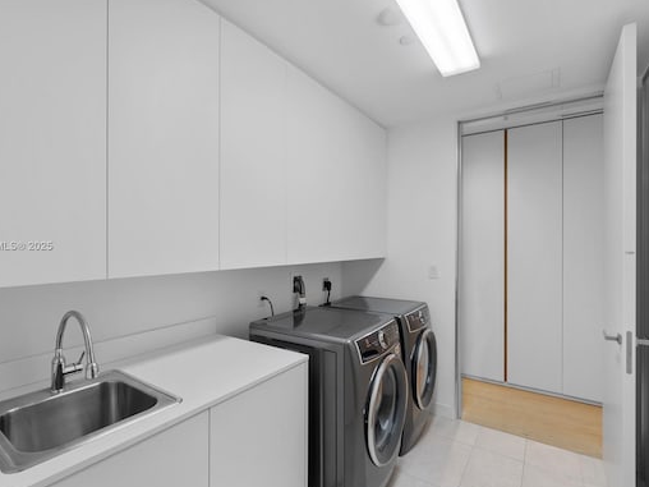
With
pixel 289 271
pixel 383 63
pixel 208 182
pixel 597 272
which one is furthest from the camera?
pixel 597 272

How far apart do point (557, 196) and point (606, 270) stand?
48.5 inches

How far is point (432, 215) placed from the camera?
2850mm

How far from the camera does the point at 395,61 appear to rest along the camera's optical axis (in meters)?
1.96

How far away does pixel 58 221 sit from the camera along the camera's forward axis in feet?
3.26

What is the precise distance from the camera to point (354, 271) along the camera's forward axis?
10.4 feet

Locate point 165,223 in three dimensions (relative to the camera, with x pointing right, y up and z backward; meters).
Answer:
(-0.59, 0.08, -1.28)

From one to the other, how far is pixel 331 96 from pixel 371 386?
5.68ft

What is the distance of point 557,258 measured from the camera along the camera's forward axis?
3.12 meters

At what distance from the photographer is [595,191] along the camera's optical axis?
297 cm

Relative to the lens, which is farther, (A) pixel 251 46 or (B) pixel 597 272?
(B) pixel 597 272

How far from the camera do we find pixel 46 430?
109cm

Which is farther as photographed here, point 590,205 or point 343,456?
point 590,205

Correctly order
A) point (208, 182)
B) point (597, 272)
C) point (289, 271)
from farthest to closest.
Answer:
point (597, 272), point (289, 271), point (208, 182)

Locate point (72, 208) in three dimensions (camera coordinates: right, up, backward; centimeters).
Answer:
(-77, 10, -102)

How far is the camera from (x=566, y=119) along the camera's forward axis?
3.03 meters

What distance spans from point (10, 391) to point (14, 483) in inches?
22.7

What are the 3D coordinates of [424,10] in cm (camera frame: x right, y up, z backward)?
(41, 96, -151)

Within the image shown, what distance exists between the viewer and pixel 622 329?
1.56 m

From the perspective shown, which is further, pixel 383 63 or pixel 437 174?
pixel 437 174

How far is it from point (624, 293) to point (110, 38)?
2128 mm

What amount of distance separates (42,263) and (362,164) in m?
2.11

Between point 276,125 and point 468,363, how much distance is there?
284cm
